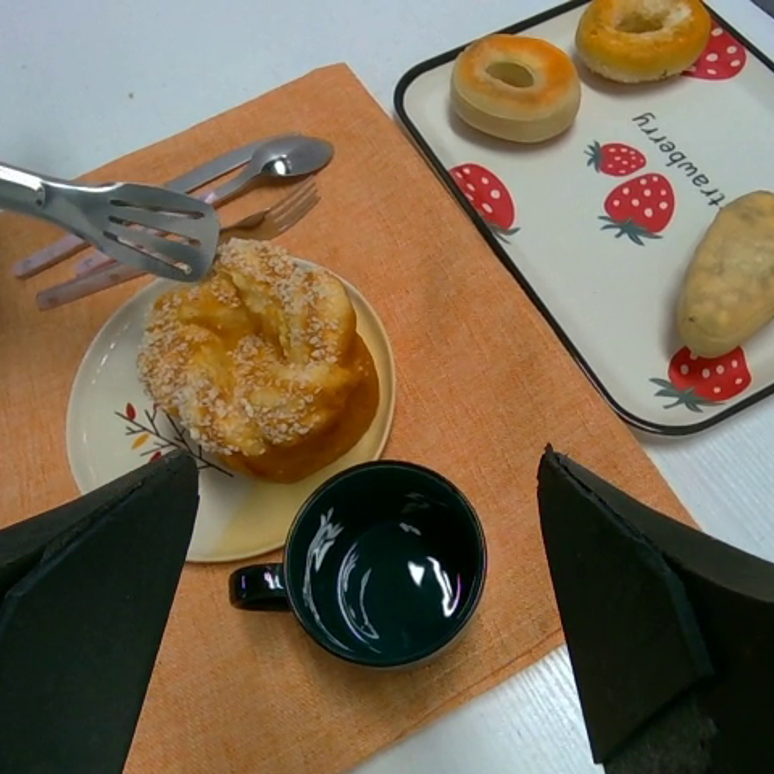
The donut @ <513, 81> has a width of 9 cm.
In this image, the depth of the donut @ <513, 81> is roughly 46 cm.
